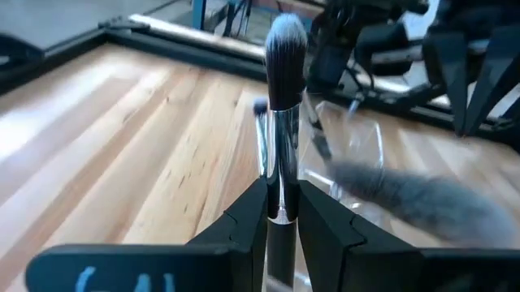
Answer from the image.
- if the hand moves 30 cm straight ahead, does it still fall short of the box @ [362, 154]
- no
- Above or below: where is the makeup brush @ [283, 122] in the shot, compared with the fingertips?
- above
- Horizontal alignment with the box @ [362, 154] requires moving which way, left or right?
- right
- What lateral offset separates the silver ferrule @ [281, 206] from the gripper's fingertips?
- 0.3 cm left
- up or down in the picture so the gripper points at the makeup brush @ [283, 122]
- up
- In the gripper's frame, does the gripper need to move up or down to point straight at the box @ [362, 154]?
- down
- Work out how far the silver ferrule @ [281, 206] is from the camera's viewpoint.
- 9.6 cm
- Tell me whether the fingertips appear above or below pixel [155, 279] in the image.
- above
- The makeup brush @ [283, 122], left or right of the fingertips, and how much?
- 0.3 cm left
